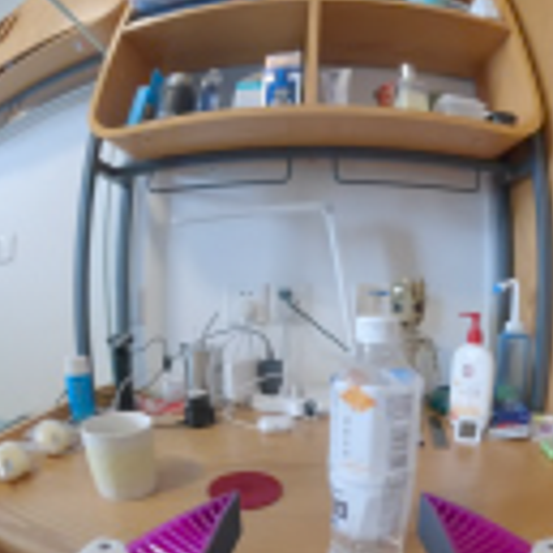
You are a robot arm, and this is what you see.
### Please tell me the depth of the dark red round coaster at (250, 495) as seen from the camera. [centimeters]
35.8 centimeters.

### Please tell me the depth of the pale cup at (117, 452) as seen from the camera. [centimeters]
33.3 centimeters.

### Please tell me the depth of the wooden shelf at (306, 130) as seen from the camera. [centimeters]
61.4 centimeters.

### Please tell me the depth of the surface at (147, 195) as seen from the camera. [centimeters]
84.1 centimeters.

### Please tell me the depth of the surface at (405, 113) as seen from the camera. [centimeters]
51.8 centimeters.

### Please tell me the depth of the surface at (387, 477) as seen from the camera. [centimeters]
20.0 centimeters.

